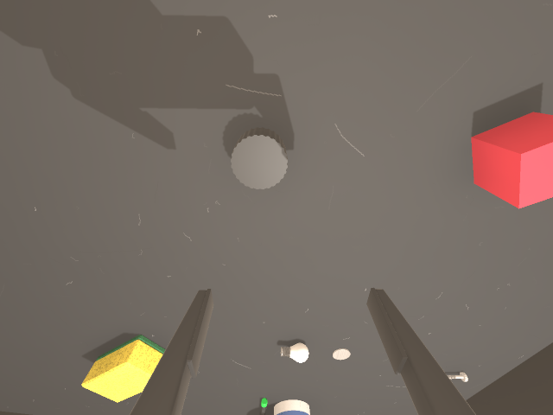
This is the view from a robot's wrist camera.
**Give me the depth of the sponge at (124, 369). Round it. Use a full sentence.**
The sponge at (124, 369) sits 29 centimetres from the camera.

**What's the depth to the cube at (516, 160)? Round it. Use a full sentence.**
In camera coordinates, the cube at (516, 160) has a depth of 17 centimetres.

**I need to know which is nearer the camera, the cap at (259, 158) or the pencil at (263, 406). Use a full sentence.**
Weighing the cap at (259, 158) against the pencil at (263, 406) for camera distance, the nearer is the cap.

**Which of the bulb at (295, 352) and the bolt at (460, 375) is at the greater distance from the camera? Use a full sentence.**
Between the bulb at (295, 352) and the bolt at (460, 375), the more distant from the lens is the bolt.

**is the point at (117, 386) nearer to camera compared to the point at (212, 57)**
No

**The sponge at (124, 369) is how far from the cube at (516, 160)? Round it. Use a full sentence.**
The vector from the cube at (516, 160) to the sponge at (124, 369) has a length of 44 centimetres.

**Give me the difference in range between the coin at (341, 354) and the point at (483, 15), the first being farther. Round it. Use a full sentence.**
The additional distance from the camera to the coin at (341, 354), beyond the point at (483, 15), is 19 centimetres.

